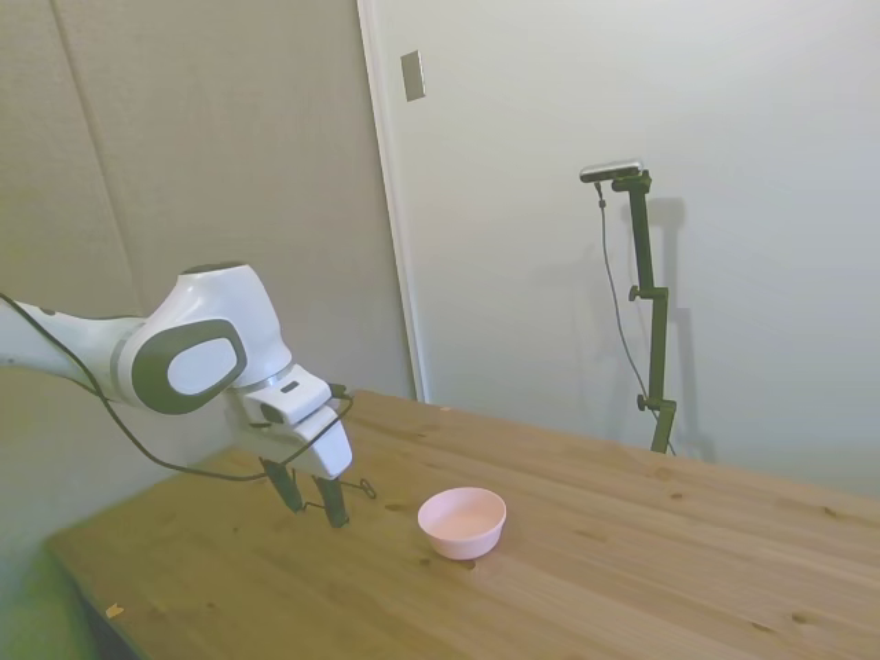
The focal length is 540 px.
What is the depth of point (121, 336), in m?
0.54
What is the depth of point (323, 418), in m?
0.60
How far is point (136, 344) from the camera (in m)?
0.51
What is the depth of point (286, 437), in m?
0.63
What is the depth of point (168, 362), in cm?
50.3
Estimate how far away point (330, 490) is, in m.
0.65
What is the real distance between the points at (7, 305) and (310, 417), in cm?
29.8
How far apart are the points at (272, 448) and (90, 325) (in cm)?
24.2
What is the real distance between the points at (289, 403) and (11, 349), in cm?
25.6
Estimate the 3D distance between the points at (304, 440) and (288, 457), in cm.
5.5
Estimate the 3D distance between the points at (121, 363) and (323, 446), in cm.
21.4
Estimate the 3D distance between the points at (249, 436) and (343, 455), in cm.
15.7
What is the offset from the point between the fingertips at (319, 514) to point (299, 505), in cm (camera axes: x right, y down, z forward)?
-3.3, -0.5, 2.3
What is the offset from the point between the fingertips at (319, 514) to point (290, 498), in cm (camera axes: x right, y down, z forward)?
-4.1, -1.8, 1.3
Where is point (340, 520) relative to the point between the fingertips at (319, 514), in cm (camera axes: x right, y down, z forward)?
3.4, -0.5, -3.5
